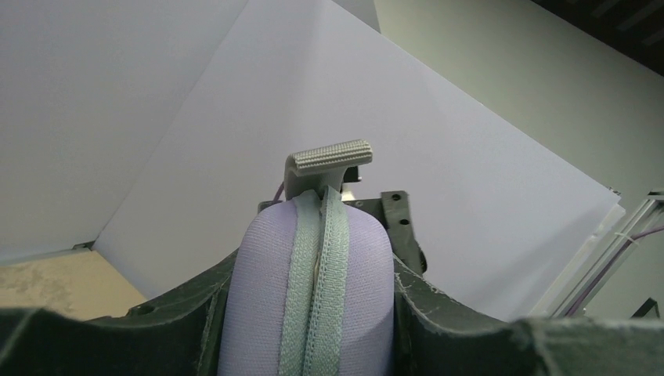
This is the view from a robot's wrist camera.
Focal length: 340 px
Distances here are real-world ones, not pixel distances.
| pixel (124, 258) to pixel (480, 351) dist | 111.1 centimeters |
| relative depth pixel (189, 229) wrt pixel (480, 351) | 86.9 centimeters |
| farther object (pixel (443, 225) | pixel (124, 258)) | Pixel (124, 258) |
